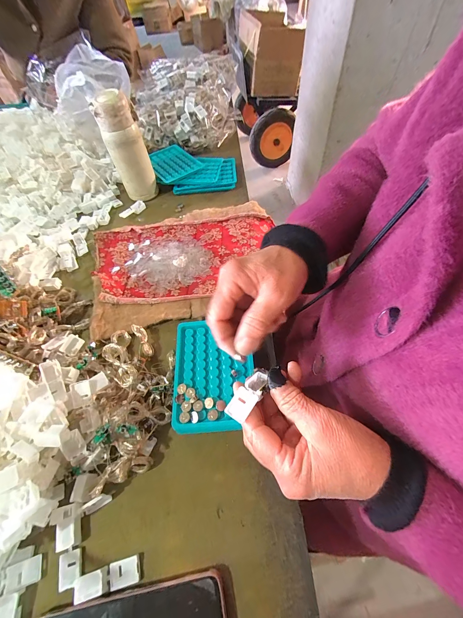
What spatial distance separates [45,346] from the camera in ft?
1.137

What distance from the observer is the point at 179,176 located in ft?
1.725

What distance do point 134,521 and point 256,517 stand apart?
0.124m

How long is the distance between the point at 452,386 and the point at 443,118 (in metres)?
0.197

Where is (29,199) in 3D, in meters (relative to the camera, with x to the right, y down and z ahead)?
(-0.404, -0.219, 0.511)

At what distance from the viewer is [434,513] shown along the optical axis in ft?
0.559

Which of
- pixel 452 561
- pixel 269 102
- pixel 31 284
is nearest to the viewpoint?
pixel 452 561

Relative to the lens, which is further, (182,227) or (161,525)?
(182,227)

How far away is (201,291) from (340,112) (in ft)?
3.382

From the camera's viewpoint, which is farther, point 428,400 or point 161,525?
point 161,525

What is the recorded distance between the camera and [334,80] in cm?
97.4

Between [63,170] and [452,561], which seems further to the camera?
[63,170]

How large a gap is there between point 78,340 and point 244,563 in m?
0.315

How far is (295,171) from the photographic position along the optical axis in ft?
4.762

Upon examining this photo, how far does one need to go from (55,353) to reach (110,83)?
65.4 centimetres

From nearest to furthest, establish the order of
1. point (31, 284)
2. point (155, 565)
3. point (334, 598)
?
point (155, 565), point (31, 284), point (334, 598)

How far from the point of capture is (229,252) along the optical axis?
0.436 m

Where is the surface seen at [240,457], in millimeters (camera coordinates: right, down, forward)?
(10, 164, 282)

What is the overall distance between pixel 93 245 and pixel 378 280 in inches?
18.37

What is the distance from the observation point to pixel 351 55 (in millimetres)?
844

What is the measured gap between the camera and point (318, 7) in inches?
36.32

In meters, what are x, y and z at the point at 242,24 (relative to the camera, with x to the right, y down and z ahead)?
(0.061, -1.546, 1.391)

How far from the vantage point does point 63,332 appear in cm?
36.8
